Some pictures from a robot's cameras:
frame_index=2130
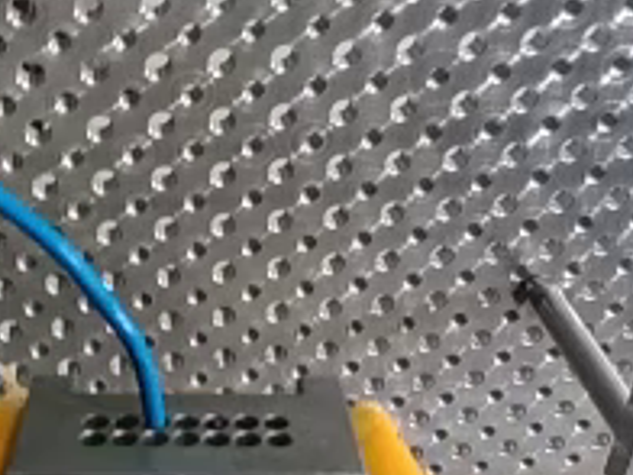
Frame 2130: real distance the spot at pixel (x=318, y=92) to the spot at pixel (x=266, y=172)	1.3 inches
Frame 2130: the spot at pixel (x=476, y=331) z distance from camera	14.8 inches
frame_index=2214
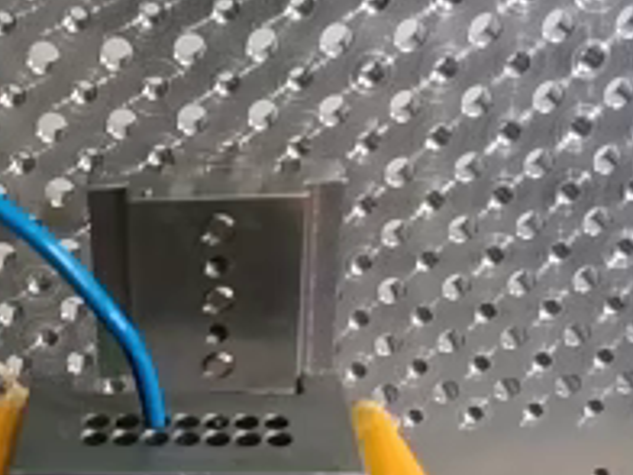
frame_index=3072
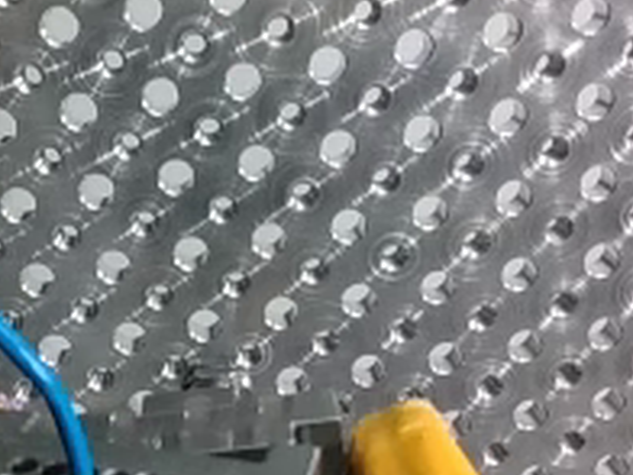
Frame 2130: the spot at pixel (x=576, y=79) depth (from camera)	13.2 inches
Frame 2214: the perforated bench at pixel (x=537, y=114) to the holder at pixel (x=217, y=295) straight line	6.3 inches
